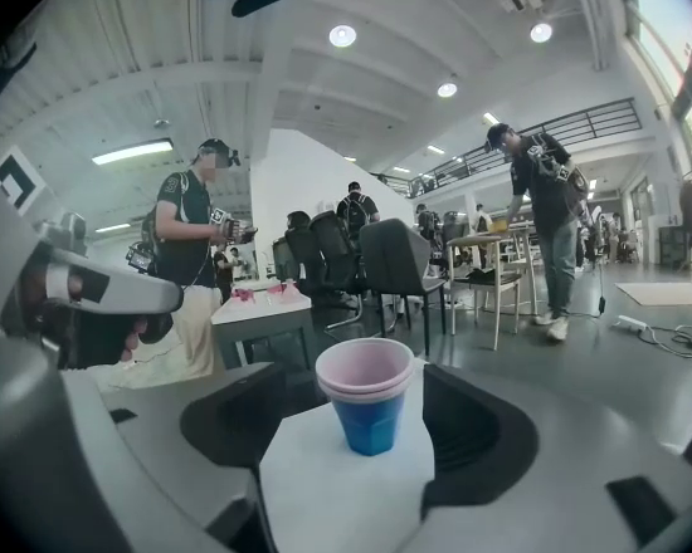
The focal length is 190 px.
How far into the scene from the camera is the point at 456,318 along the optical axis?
1499mm

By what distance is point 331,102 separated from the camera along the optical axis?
14.617 ft

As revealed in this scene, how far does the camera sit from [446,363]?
0.916m

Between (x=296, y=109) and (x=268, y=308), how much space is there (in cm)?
652.8

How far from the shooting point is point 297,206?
131.54 inches

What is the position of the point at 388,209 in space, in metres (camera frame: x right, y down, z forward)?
(1.031, -1.660, 4.427)

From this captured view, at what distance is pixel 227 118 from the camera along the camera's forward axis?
5.689 ft

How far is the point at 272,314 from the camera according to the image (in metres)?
0.728

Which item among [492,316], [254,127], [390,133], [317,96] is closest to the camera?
[492,316]

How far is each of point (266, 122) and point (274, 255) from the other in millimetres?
1723

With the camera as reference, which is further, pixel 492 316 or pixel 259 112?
pixel 259 112

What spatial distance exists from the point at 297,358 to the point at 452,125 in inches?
278.65

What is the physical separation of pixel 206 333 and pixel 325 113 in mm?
6878

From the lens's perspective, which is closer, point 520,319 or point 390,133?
point 520,319

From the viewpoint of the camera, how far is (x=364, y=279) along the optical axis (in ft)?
4.417

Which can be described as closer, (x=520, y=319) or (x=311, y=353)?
(x=311, y=353)

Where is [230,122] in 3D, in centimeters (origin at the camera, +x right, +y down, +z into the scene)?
(-151.4, -196.2, 182.0)

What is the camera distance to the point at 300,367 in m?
0.913

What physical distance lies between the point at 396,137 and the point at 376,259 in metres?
7.323

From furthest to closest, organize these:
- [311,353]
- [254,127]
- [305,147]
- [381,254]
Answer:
[305,147]
[254,127]
[381,254]
[311,353]

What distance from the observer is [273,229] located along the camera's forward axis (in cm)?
300.1

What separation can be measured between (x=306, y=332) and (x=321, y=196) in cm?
337.7

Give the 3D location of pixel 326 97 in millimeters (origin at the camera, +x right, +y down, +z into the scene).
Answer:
(-637, -5198, 4230)
